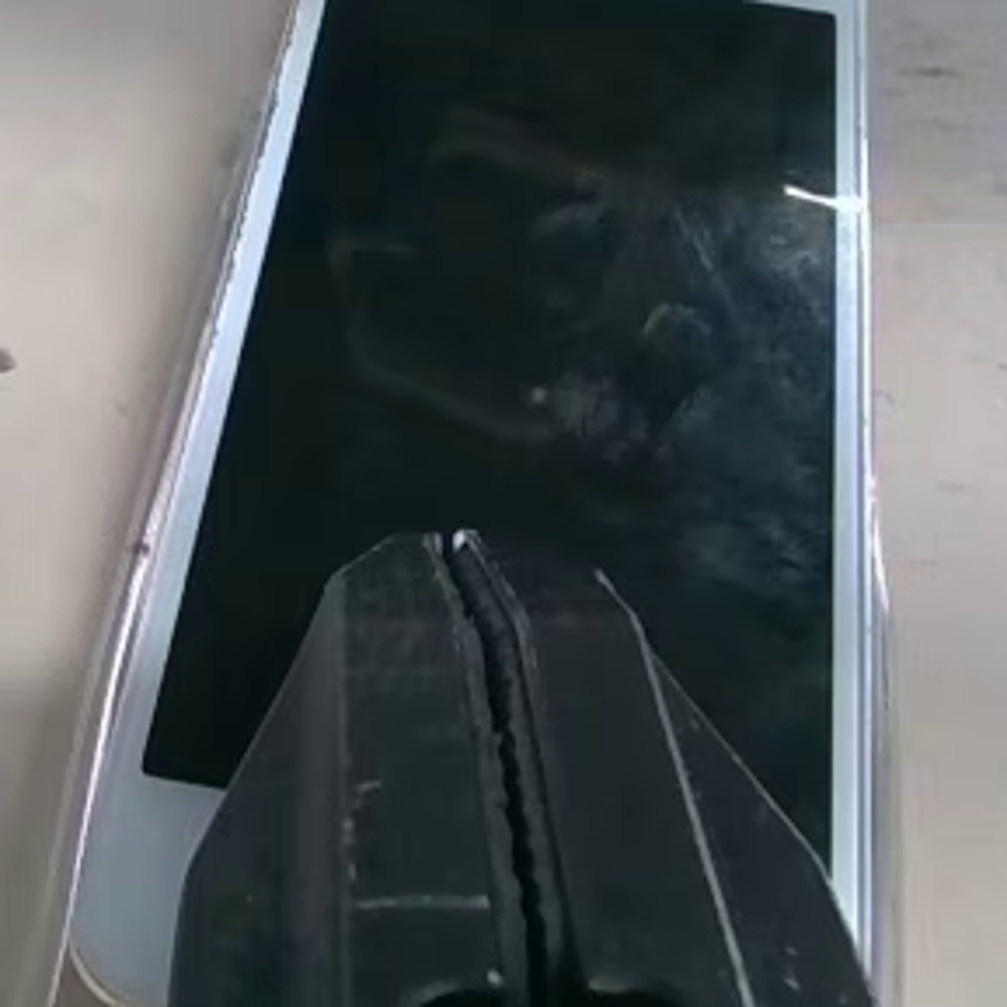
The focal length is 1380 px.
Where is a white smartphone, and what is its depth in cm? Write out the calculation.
Pixel: (545, 287)
Edges: (179, 435), (865, 435)
Apparent span = 865 - 179 = 686 px
Real span ~ 5.7 cm
Depth = focal length * real span / apparent span = 1380 * 5.7 / 686 = 11.5 cm
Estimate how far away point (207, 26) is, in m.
0.145
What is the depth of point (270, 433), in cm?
11.1
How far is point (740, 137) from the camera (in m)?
0.128
